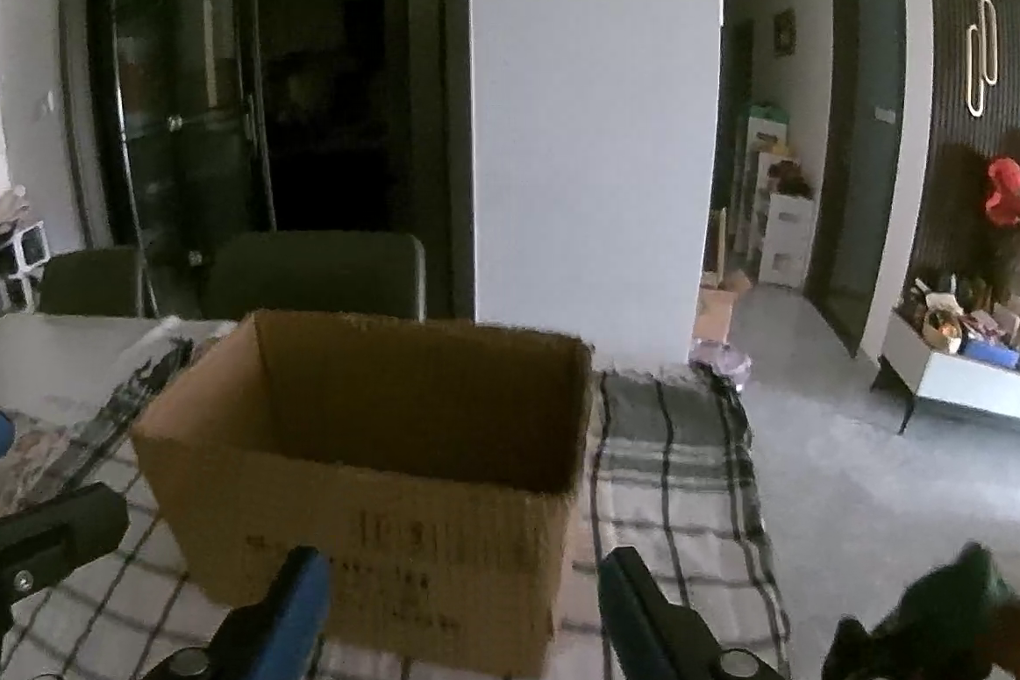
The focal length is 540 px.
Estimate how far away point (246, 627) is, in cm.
8.9
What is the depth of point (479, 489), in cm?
20.4
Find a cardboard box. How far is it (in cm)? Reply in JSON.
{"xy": [418, 453], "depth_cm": 38.7}
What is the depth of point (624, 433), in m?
0.488
